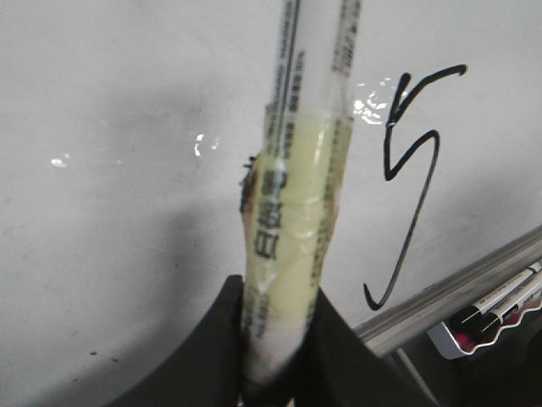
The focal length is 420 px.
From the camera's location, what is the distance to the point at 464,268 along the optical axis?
0.233 meters

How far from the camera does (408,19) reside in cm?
18.9

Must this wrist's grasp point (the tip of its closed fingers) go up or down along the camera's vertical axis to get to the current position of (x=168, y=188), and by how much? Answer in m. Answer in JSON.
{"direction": "up", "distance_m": 0.032}

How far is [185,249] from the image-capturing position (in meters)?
0.150

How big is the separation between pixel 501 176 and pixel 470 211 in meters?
0.032

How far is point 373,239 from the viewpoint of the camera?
7.64 inches

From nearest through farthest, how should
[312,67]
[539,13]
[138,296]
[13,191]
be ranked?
[312,67] < [13,191] < [138,296] < [539,13]

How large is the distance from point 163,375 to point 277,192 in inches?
1.52

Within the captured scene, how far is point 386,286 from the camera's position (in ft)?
0.664

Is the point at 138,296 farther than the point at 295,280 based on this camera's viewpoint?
Yes

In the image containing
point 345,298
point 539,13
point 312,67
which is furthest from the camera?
point 539,13

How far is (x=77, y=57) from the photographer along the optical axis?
12.6 cm

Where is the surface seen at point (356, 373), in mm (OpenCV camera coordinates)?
(14, 31, 70)

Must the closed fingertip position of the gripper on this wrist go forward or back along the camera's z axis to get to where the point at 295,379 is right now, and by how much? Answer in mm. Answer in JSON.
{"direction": "back", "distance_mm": 22}

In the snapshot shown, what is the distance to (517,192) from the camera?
250 mm

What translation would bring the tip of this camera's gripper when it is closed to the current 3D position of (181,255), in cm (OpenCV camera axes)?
(-3.2, -0.8, 3.3)

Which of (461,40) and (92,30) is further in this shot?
(461,40)

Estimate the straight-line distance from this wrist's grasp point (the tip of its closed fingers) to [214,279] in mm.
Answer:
46

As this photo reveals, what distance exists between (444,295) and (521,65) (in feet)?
0.440

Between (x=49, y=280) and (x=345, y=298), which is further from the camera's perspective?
(x=345, y=298)

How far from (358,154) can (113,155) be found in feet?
0.333

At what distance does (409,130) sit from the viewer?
0.197m

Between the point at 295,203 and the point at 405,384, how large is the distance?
3.7cm

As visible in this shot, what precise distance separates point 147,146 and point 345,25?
0.082 meters

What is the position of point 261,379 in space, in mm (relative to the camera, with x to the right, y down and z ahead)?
(-2, 42, 93)

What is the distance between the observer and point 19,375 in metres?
0.131

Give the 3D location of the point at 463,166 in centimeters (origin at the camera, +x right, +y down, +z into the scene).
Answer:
(10.1, -1.1, 22.1)
